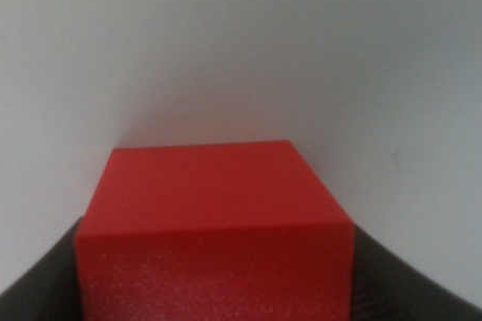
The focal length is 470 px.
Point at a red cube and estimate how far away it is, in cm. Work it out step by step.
Location: (214, 235)
Opposite edges: (78, 230), (353, 230)
Size in the image = 353 - 78 = 275 px
Physical size ~ 5.0 cm
Distance = focal length * physical size / size in the image = 470 * 5.0 / 275 = 8.5 cm
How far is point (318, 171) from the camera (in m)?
0.14
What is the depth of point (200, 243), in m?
0.08
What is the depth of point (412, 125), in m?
0.13
